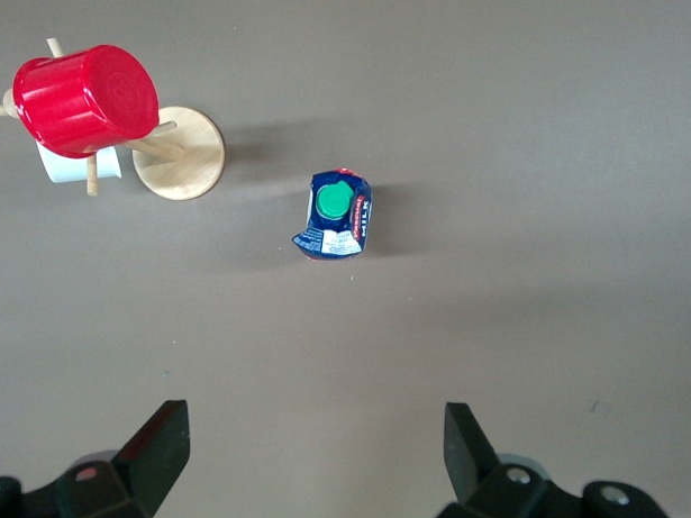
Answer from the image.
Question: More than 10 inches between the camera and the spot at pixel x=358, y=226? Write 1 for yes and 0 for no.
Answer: 1

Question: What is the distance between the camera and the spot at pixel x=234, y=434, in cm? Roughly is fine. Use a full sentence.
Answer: The depth of the spot at pixel x=234, y=434 is 64 centimeters.

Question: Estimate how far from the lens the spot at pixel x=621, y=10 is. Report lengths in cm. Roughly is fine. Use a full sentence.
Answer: From the viewpoint of this photo, the spot at pixel x=621, y=10 is 56 centimeters away.

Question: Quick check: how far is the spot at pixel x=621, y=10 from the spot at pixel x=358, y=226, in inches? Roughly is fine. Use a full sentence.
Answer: The segment joining the spot at pixel x=621, y=10 and the spot at pixel x=358, y=226 has a length of 18 inches.

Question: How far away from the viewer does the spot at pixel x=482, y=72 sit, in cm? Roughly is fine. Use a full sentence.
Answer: From the lens, the spot at pixel x=482, y=72 is about 57 centimeters away.

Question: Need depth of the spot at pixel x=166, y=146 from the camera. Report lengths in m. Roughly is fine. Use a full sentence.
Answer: The camera sees the spot at pixel x=166, y=146 at a depth of 0.54 meters.

